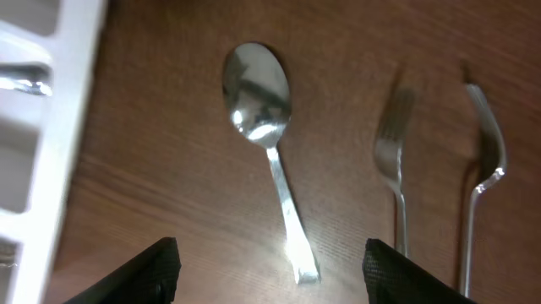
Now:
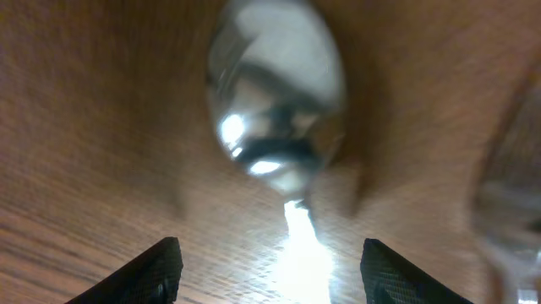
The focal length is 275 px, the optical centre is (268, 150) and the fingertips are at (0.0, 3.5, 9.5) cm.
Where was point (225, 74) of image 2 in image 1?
[232, 88]
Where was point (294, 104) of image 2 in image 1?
[269, 101]
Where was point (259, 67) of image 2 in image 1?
[249, 83]
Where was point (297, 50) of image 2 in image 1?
[267, 74]
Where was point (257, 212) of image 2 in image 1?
[253, 163]
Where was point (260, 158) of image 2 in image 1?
[253, 131]
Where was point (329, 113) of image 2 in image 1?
[285, 107]
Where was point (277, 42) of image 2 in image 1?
[257, 71]
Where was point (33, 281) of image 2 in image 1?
[133, 209]
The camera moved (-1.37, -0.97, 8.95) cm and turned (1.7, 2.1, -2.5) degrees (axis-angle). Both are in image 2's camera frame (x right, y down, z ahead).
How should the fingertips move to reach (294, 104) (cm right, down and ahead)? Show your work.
Match in image 1: (269, 101)
Lens distortion: small
Corrected for the turn = (269, 101) rotated by (-1.7, -2.1, 2.5) degrees = (261, 109)
Shift in x = 261 - 294 = -33 px
Pixels from centre = 261 - 268 = -7 px
Depth = (focal length * move right - pixels from centre * move ahead) / shift = (275 * (-1.37) - (-7) * 8.95) / (-33) = (-376.75 - (-62.65)) / (-33) = -314.1 / (-33) = 9.5 cm
Right of the camera = (x - centre x) * depth / focal length = (294 - 268) * 9.5 / 275 = 0.9 cm
Down from the camera = (y - centre y) * depth / focal length = (104 - 150) * 9.5 / 275 = -1.6 cm
From the fingertips = (right, down, depth) - fingertips = (0.9, -1.6, 9.5) - (0.0, 3.5, 9.5) = (0.9, -5.1, 0.0) cm
Would the fingertips close on that exact spot? no
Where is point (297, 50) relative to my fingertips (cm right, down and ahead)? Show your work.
Match in image 1: (267, 74)
Lens distortion: small
Corrected for the turn = (267, 74) rotated by (-1.7, -2.1, 2.5) degrees = (260, 82)
Shift in x = 260 - 297 = -37 px
Pixels from centre = 260 - 268 = -8 px
Depth = (focal length * move right - pixels from centre * move ahead) / shift = (275 * (-1.37) - (-8) * 8.95) / (-37) = (-376.75 - (-71.6)) / (-37) = -305.15 / (-37) = 8.2 cm
Right of the camera = (x - centre x) * depth / focal length = (297 - 268) * 8.2 / 275 = 0.9 cm
Down from the camera = (y - centre y) * depth / focal length = (50 - 150) * 8.2 / 275 = -3.0 cm
From the fingertips = (right, down, depth) - fingertips = (0.9, -3.0, 8.2) - (0.0, 3.5, 9.5) = (0.9, -6.5, -1.3) cm
Would the fingertips close on that exact spot? no
